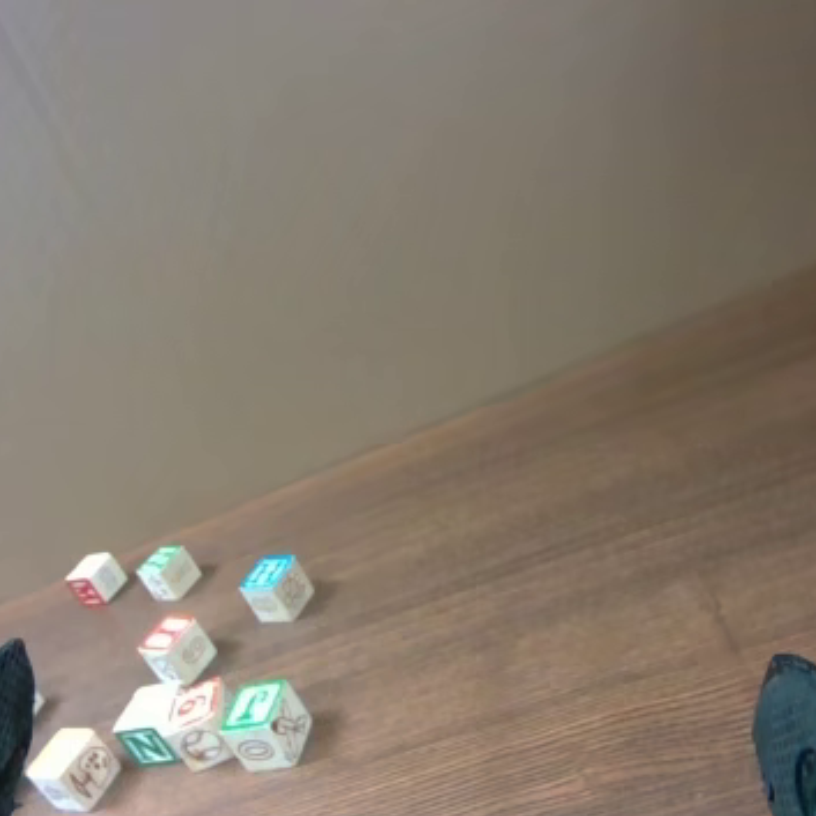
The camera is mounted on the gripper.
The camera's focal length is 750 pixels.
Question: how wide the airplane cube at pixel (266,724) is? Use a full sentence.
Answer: The physical width of the airplane cube at pixel (266,724) comes out to 42 millimeters.

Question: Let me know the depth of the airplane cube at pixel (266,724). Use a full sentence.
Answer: From where the picture was taken, the airplane cube at pixel (266,724) is about 353 millimeters away.

